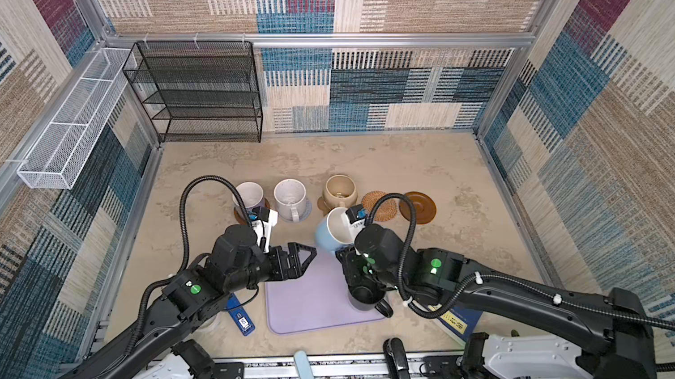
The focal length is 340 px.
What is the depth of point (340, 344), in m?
0.80
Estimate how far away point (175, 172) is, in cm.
113.8
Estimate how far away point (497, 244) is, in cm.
94.6
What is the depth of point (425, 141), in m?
1.20
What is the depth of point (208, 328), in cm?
81.0
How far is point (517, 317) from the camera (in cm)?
48.3
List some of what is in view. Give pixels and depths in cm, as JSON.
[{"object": "black stapler on rail", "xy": [393, 347], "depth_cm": 74.3}]
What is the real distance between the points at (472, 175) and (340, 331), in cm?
65.7
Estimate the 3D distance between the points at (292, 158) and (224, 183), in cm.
53.6
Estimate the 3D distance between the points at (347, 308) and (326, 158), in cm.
50.5
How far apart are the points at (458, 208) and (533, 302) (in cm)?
61.4
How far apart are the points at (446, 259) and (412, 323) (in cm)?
37.3
